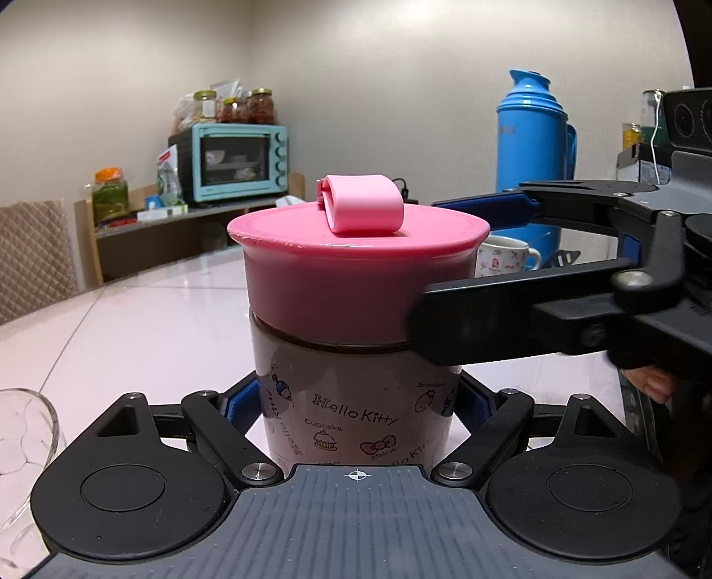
In this photo, of point x=296, y=311 and point x=614, y=190, the more distant one is point x=614, y=190.
Measured from the camera, point x=536, y=365 is 26.1 centimeters away.
Of the two, point x=188, y=105 and point x=602, y=71, the farther is point x=188, y=105.
The distance separating point x=536, y=365 and point x=435, y=25 is roughly 108.7 centimeters.
The actual distance between point x=151, y=434 and point x=602, y=71 is close to 112.3 centimeters.
Of point x=151, y=434 and point x=435, y=25, the camera is farther from point x=435, y=25.
The distance of point x=614, y=190 from point x=188, y=105 is about 129.3 centimeters.
